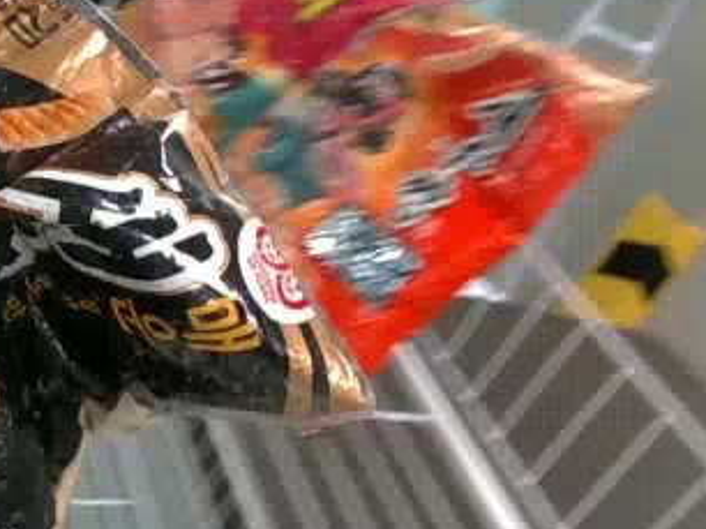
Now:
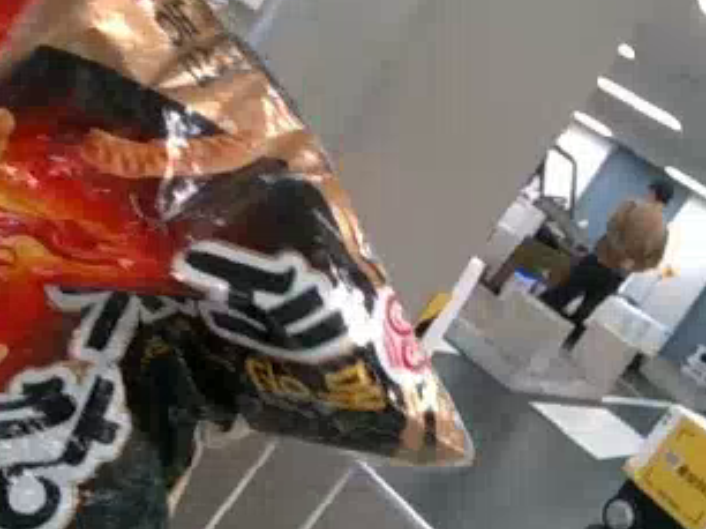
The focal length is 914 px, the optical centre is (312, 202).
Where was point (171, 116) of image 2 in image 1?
moved
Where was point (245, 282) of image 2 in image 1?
moved
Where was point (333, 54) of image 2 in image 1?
out of view
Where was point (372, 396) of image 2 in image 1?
moved
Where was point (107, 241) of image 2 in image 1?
moved
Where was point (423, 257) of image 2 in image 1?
out of view
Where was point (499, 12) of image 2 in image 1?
out of view
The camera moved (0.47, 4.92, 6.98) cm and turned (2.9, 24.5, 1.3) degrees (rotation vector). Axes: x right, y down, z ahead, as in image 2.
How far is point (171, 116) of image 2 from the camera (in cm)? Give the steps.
Same point in image 1: it moved, so can't triangulate
Depth ≈ 24.2 cm
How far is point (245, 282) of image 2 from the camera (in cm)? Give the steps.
Same point in image 1: it moved, so can't triangulate
Depth ≈ 22.4 cm
